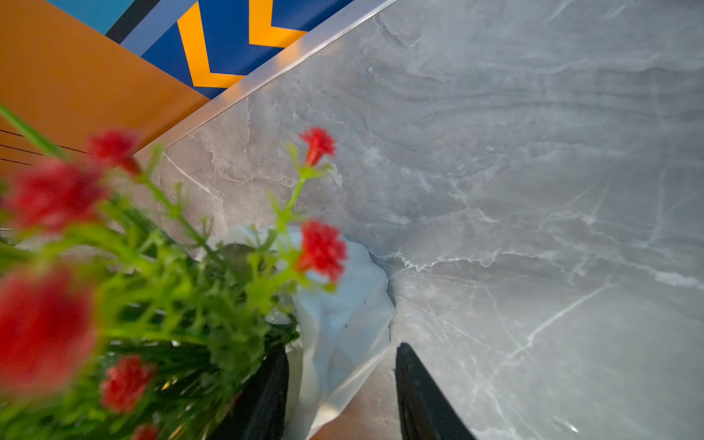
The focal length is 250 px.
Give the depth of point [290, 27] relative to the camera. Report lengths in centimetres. 22.9
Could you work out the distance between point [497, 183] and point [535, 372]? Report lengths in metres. 0.088
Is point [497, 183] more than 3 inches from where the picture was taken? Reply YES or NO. YES.
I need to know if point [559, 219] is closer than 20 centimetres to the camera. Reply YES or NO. YES.
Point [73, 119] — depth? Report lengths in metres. 0.279
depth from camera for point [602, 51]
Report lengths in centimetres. 12.7
